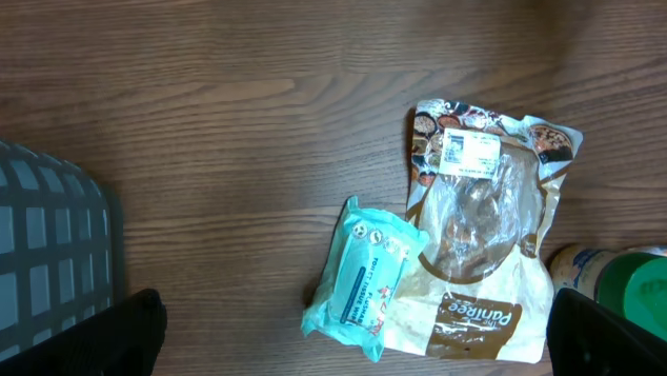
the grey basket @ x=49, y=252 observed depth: 20.0 cm
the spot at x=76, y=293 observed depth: 22.4 cm
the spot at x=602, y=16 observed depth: 33.7 cm
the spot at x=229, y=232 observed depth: 31.4 cm
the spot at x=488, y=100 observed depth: 32.8 cm
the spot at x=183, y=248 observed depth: 31.2 cm
